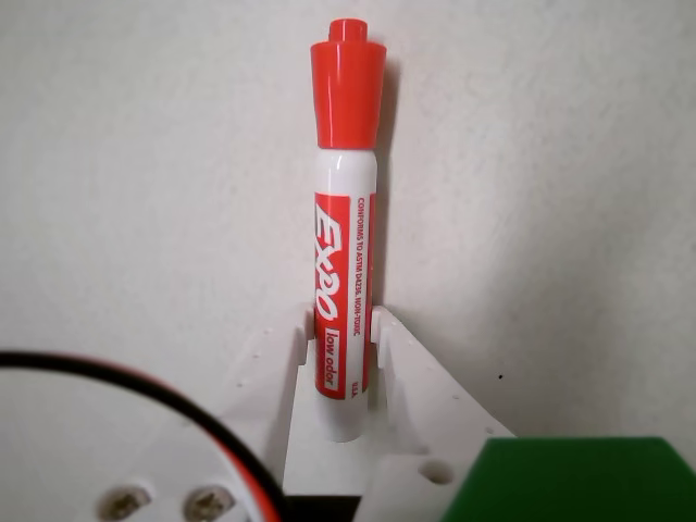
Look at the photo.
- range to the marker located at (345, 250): 123 mm
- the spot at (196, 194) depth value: 151 mm
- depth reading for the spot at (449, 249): 134 mm
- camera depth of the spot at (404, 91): 121 mm
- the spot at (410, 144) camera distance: 126 mm
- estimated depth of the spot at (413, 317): 146 mm
